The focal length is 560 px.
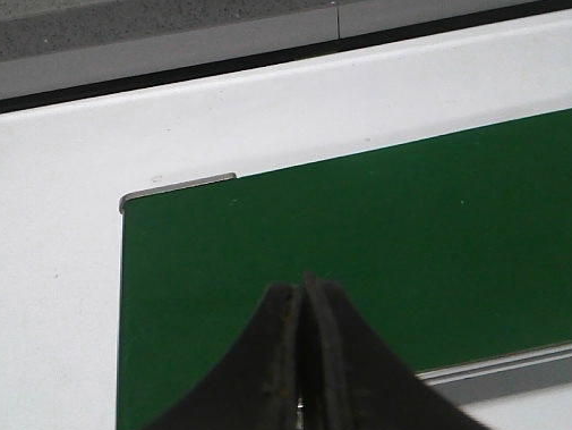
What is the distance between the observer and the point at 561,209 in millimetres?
327

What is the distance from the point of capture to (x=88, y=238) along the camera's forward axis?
1.465 ft

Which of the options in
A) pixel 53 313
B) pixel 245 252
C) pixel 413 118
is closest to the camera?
pixel 245 252

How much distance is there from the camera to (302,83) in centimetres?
51.7

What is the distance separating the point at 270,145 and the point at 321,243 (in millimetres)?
164

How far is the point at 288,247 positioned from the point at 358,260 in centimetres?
4.3

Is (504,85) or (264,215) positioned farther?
(504,85)

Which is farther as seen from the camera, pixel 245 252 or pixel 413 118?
pixel 413 118

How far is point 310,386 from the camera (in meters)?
0.101

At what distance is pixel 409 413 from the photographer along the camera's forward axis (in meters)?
0.066

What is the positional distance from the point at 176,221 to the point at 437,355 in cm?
17.8

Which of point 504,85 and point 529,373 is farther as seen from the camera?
point 504,85

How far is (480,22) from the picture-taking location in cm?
53.1

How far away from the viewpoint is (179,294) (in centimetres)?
33.2

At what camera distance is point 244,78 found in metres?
0.530

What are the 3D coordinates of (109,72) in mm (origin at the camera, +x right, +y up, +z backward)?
(-167, 135, -529)

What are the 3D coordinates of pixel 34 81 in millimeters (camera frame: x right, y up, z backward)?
(-235, 125, -527)

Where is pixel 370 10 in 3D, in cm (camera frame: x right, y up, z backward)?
(7.8, 18.8, -50.8)

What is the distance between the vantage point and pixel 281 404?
0.069m

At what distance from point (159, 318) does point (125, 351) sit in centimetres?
2.5

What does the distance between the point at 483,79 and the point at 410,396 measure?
1.538 feet

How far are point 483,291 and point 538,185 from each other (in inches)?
3.24

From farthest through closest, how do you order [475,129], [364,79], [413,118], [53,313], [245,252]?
[364,79] > [413,118] > [53,313] > [475,129] > [245,252]
